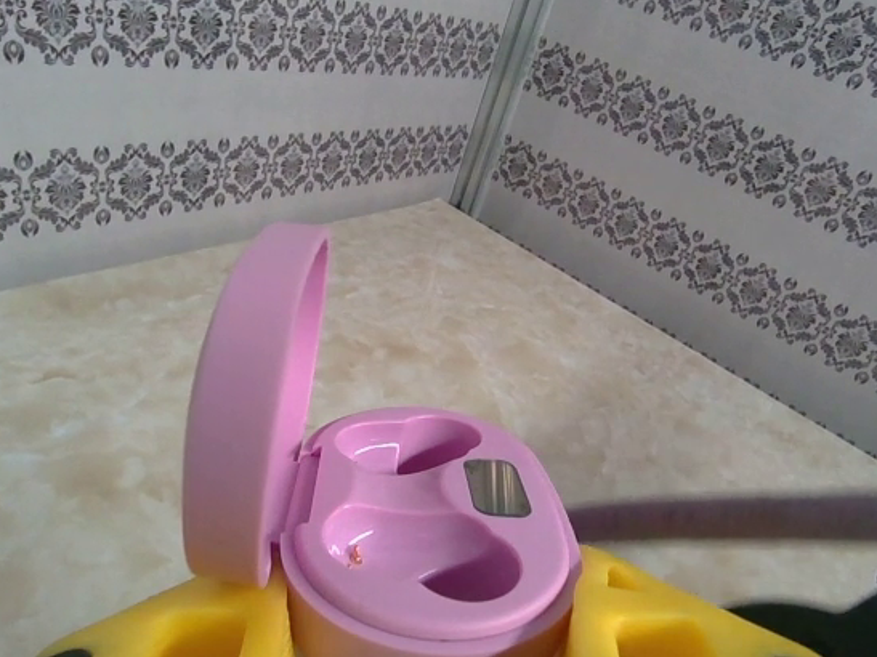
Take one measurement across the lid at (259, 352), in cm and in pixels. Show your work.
Real size: about 4.4 cm
Edge pixels: (215, 576), (285, 224)
Apparent size = sqrt((285 - 215)^2 + (576 - 224)^2) = 359 px
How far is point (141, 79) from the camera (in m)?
0.507
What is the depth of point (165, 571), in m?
0.349
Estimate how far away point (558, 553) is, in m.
0.082
